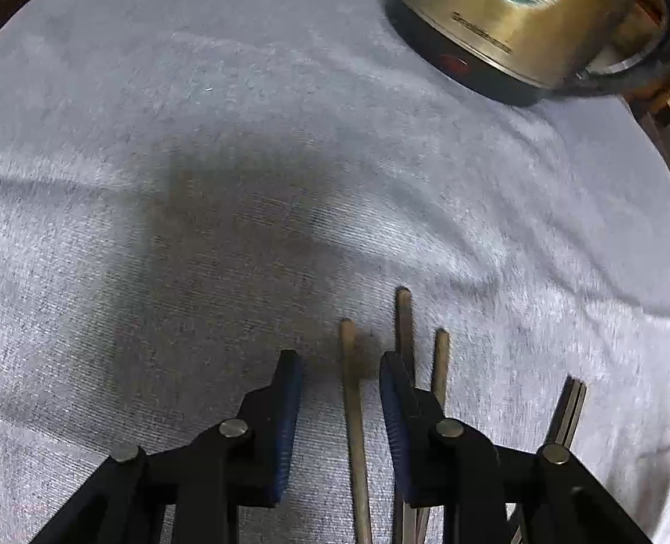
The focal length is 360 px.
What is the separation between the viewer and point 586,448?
0.152 metres

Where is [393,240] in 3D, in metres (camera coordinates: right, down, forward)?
(0.027, -0.014, 0.160)

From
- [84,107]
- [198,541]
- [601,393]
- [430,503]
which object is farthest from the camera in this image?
[601,393]

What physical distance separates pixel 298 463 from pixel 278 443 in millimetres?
57

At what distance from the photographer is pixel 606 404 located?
0.164m

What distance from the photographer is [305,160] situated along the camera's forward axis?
0.532 feet

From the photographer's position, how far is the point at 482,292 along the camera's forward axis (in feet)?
0.536

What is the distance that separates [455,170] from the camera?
184 millimetres

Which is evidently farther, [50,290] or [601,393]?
[601,393]

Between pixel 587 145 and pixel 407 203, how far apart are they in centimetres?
21.8

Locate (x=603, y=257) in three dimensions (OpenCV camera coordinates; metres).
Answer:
(0.191, -0.010, 0.201)

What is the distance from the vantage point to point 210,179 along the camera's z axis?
148 millimetres

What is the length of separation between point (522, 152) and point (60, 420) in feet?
0.967

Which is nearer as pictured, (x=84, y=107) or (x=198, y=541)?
(x=198, y=541)

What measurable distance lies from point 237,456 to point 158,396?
0.064 m

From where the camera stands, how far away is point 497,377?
15.1 centimetres

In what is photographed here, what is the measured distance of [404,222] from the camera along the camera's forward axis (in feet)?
0.540
